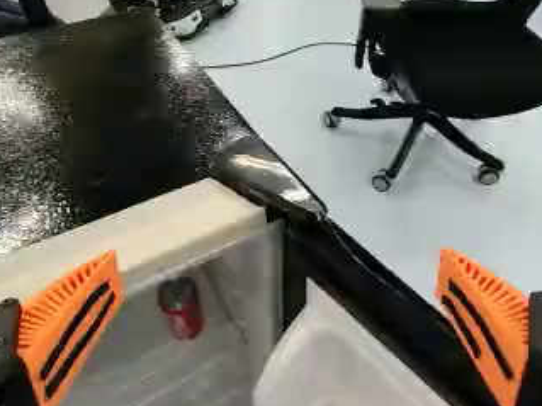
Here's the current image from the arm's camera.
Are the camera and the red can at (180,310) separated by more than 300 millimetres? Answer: Yep.
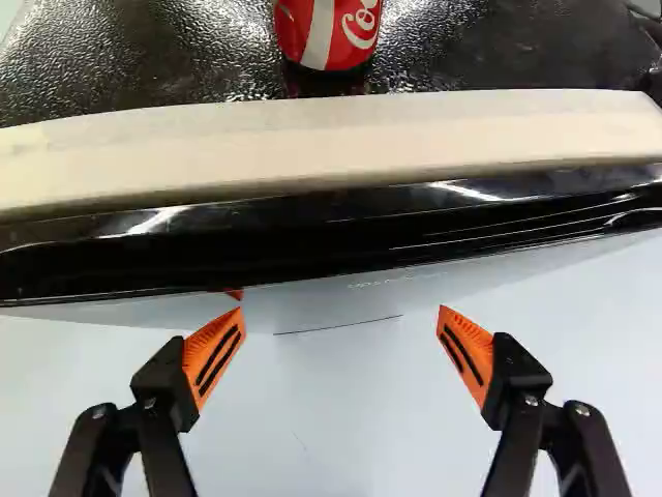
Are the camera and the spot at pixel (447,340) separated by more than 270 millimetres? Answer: Nope.
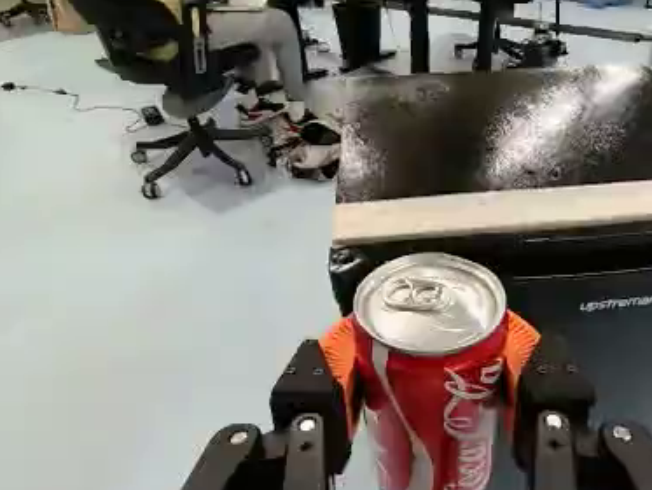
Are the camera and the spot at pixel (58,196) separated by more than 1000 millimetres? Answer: Yep.
